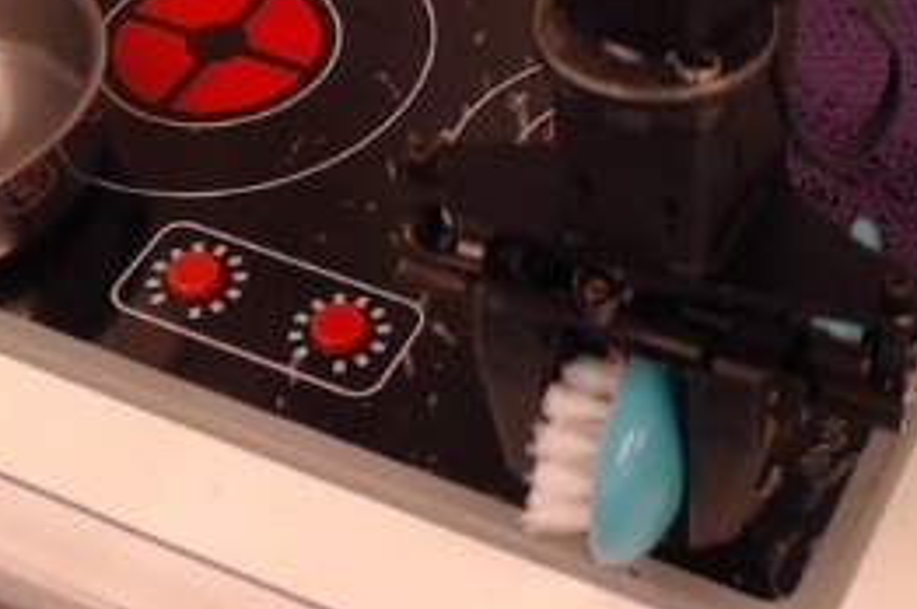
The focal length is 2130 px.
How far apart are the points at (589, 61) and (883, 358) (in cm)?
8.0
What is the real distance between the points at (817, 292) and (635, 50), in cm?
5.6
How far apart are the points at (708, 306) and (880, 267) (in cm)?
3.5
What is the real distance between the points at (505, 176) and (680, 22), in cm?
6.7
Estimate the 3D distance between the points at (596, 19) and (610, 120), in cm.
2.0
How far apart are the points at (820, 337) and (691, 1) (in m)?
0.081
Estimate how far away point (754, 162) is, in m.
0.383
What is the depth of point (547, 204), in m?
0.385
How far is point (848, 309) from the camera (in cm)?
36.6
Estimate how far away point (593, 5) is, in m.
0.343
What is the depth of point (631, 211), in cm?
36.7
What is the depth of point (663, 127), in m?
0.352
